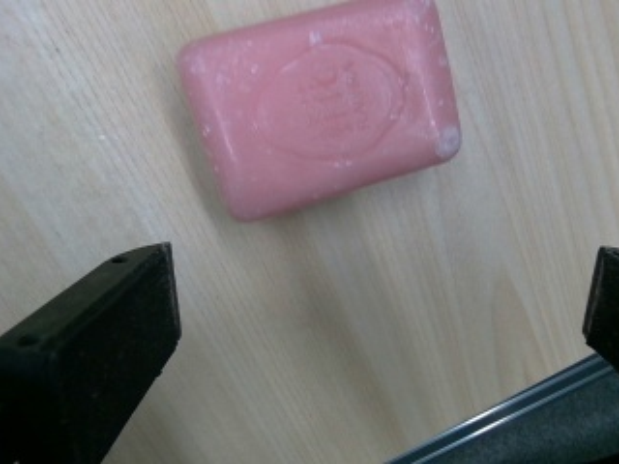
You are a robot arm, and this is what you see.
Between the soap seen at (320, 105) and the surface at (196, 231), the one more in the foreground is the soap seen at (320, 105).
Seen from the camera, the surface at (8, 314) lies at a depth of one hundred fifty millimetres.
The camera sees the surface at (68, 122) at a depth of one hundred thirty-nine millimetres.
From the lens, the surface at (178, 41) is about one hundred thirty-seven millimetres away.
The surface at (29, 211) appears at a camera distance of one hundred forty-four millimetres.
